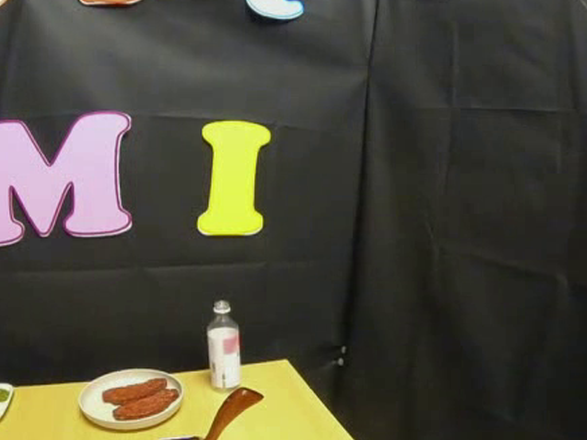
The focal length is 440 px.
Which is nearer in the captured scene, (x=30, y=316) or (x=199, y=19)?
(x=30, y=316)

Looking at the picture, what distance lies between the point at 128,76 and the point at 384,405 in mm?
1152

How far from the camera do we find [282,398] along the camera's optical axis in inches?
28.86

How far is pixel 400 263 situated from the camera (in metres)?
1.06

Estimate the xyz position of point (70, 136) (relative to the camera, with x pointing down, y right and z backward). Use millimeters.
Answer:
(-229, -479, -846)

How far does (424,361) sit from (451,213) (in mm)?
411

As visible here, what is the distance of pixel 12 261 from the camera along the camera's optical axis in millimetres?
805

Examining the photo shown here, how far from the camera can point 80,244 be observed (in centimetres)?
87.3

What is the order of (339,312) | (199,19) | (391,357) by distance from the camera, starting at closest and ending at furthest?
(199,19), (391,357), (339,312)

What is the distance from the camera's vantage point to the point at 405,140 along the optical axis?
1.06m

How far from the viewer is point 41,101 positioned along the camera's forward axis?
31.77 inches

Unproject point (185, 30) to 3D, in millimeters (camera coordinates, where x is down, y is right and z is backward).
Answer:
(-536, -253, -936)

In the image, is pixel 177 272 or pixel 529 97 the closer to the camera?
pixel 529 97

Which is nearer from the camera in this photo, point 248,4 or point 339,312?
point 248,4

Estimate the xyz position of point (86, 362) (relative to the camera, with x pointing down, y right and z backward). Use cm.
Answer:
(36.2, -49.3, -88.4)

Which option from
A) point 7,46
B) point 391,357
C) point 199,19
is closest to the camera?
point 7,46

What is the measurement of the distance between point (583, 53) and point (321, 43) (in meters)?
0.67

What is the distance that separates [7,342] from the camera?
79.8 cm

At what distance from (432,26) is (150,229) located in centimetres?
90.3

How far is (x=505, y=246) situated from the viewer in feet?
2.69

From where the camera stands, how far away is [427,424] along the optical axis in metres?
0.93

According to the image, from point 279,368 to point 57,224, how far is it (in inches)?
23.97

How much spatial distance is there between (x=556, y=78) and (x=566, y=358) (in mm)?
629
